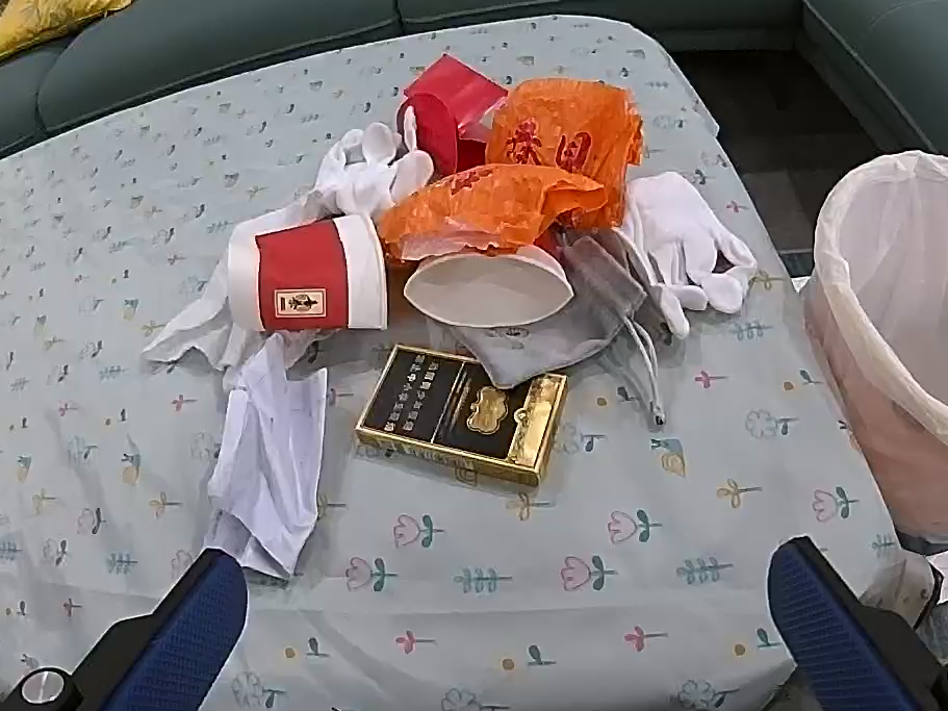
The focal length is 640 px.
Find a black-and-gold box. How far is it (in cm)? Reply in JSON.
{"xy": [433, 404], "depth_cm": 31.0}
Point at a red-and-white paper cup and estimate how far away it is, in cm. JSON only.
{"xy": [317, 273], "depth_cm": 32.9}
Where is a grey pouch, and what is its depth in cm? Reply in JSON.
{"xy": [606, 301], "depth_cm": 32.2}
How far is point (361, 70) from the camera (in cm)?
54.3
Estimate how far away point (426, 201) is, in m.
0.33
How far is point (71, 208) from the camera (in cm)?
48.7
